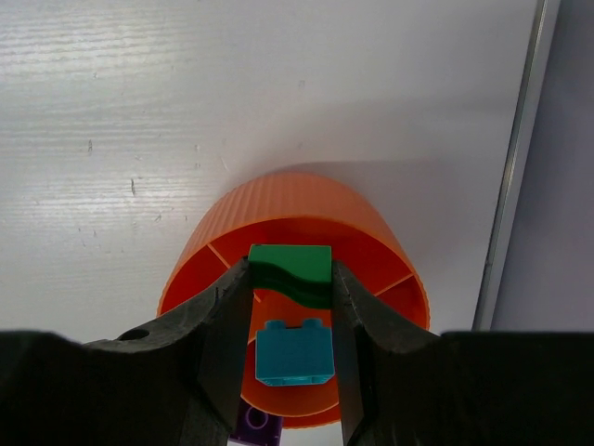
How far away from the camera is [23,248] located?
0.270 meters

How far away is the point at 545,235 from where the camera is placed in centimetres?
28.0

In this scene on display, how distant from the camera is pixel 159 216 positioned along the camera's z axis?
26.3 centimetres

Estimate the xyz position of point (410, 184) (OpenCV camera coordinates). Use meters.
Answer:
(0.076, -0.026, 0.262)

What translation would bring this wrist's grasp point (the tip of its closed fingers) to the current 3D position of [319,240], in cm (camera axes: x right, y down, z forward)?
(1.5, -0.6, 9.8)

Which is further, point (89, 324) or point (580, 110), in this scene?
point (89, 324)

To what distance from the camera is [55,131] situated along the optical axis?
0.768 feet

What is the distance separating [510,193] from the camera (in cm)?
27.5

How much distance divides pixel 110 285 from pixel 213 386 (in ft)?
0.799

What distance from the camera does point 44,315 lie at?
297 millimetres

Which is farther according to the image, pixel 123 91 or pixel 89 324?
pixel 89 324

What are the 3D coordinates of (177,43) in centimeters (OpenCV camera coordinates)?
(-7.6, -10.6, 21.5)

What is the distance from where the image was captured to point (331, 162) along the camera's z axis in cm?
25.2

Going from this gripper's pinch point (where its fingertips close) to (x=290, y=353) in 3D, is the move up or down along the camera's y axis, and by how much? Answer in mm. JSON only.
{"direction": "down", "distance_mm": 34}

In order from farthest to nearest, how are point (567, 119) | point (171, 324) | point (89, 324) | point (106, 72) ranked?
point (89, 324)
point (567, 119)
point (106, 72)
point (171, 324)

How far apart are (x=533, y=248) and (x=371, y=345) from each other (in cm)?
28.6

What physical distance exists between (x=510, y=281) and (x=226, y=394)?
29.2 cm

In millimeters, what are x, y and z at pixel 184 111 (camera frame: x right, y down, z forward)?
(-77, -70, 232)

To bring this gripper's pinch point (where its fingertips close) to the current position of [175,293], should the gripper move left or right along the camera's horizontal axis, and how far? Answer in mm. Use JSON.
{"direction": "left", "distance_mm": 63}

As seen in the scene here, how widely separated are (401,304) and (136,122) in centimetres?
19.9

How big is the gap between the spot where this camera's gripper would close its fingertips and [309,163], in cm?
11.8

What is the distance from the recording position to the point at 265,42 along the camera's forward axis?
0.217 m

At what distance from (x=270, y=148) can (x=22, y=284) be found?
0.225m

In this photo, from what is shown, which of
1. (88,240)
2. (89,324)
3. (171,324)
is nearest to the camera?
(171,324)

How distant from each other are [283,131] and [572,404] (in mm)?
226

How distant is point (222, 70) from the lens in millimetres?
223

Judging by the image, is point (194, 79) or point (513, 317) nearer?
point (194, 79)
